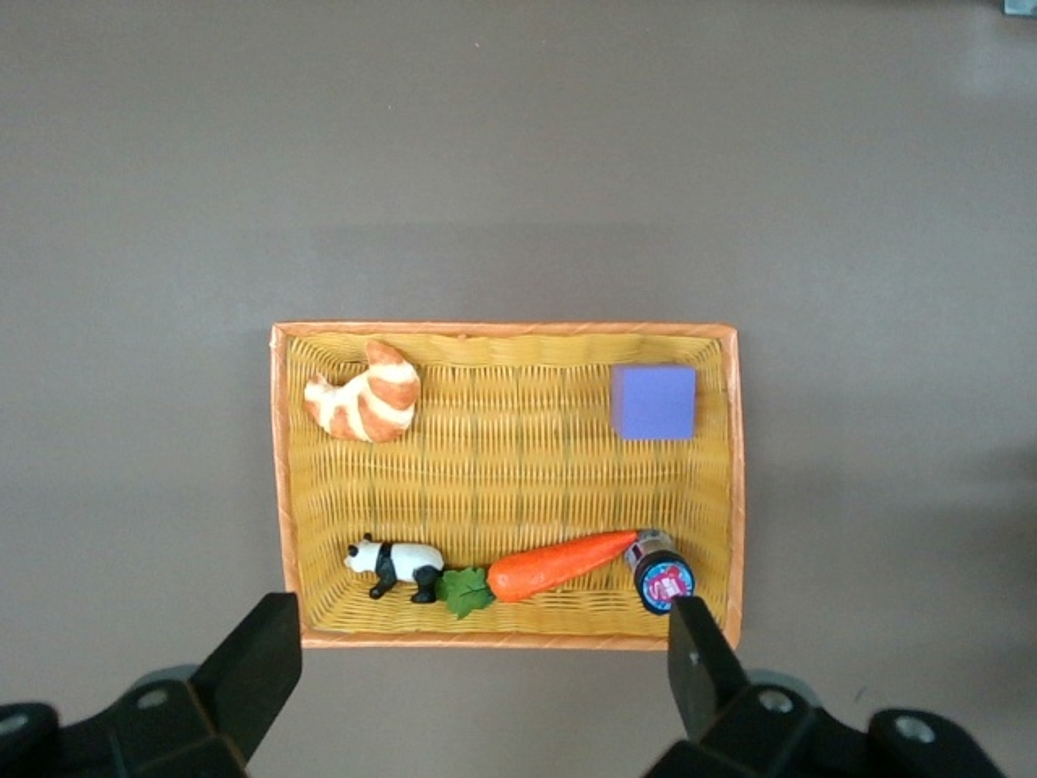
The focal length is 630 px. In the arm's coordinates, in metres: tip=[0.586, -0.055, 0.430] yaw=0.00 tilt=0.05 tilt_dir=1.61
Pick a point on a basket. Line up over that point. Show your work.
Basket: at (509, 462)
Spot straight below the gripper: (515, 444)
Error right in the image ≈ -0.005 m
Error up in the image ≈ -0.017 m
Image right, in the arm's axes = (cos(yaw), sin(yaw)) = (cos(0.00), sin(0.00)) = (1.000, 0.000)
Image up, in the arm's axes = (-sin(yaw), cos(yaw)) = (0.000, 1.000)
Move = error right × image right + error up × image up = -0.005 × (1.000, 0.000) + (-0.017) × (0.000, 1.000) = (-0.005, -0.017) m
Goal = tip + move = (0.586, -0.055) + (-0.005, -0.017) = (0.581, -0.072) m
Length of the move = √((-0.005)² + (-0.017)²) = 0.018 m
Lined up to begin with (within 0.02 m)? 0.018 < 0.02, so yes
